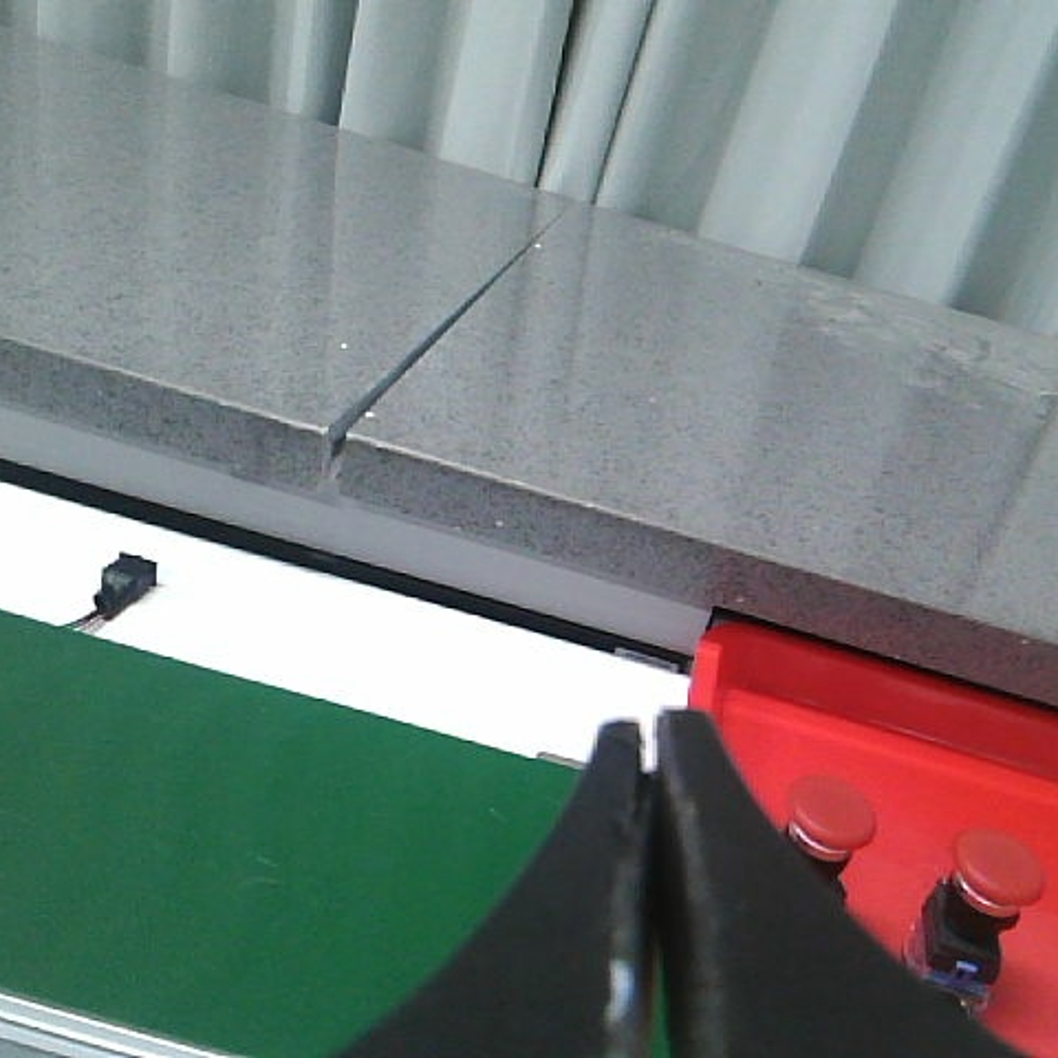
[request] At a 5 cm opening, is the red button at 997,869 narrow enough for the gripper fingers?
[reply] Yes.
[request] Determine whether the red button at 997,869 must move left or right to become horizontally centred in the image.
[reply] Left.
